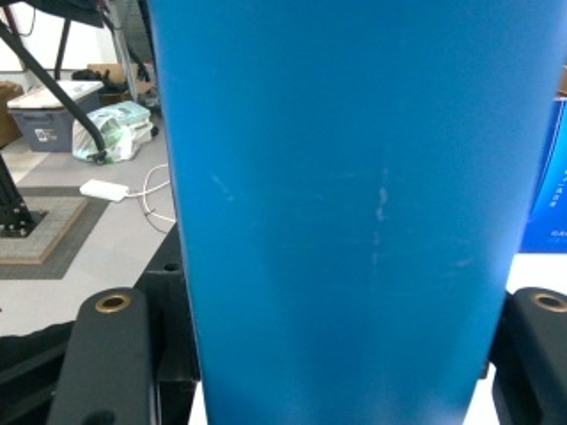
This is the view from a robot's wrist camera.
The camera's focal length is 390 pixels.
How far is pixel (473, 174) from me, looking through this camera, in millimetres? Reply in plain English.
Along the camera's viewing axis, pixel (473, 174) is 48 mm out.
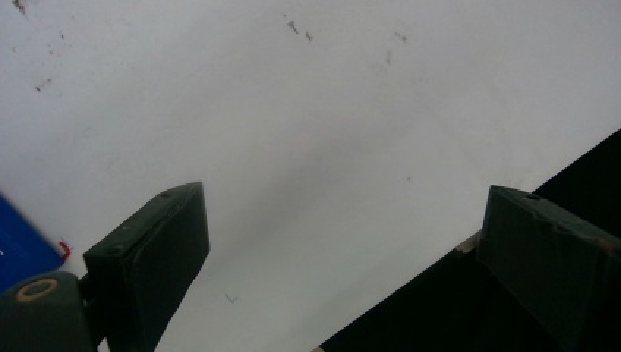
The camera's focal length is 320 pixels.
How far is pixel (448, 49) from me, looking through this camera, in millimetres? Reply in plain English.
Along the camera's viewing axis, pixel (448, 49) is 180 mm out.
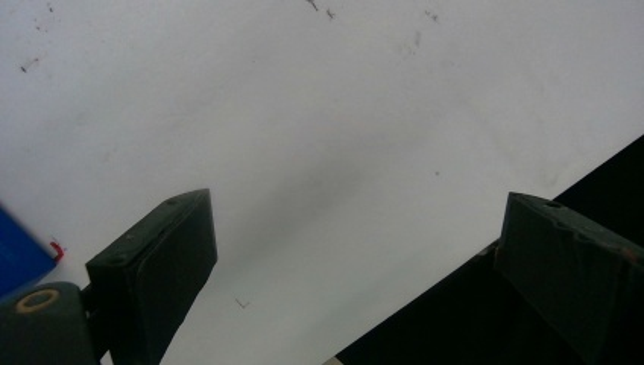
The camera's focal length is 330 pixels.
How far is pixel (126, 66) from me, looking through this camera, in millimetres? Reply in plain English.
Along the camera's viewing axis, pixel (126, 66) is 162 mm out.
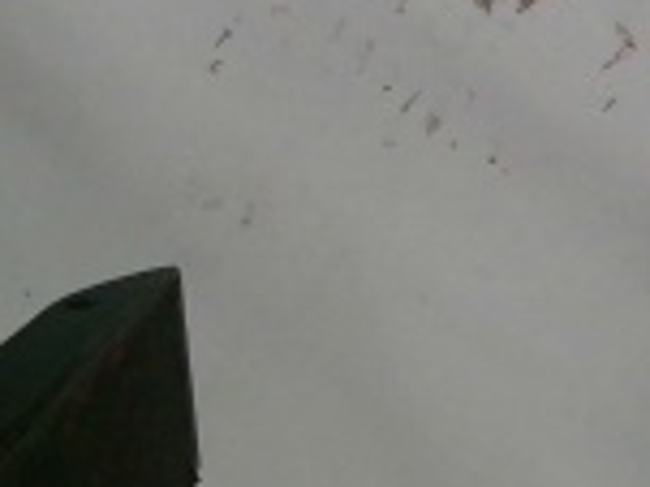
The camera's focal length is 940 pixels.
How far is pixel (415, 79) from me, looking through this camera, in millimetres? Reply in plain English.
Along the camera's viewing axis, pixel (415, 79) is 306 mm out.
